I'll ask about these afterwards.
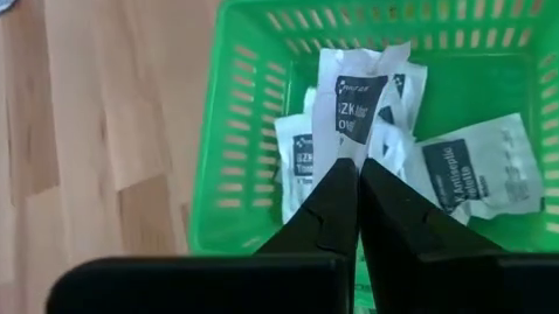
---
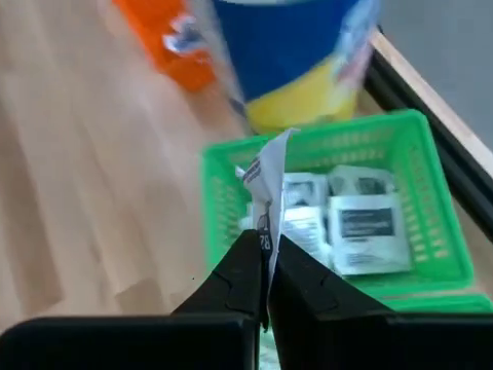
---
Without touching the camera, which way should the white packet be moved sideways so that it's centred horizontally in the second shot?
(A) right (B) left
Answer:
(B)
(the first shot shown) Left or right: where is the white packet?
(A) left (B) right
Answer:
(B)
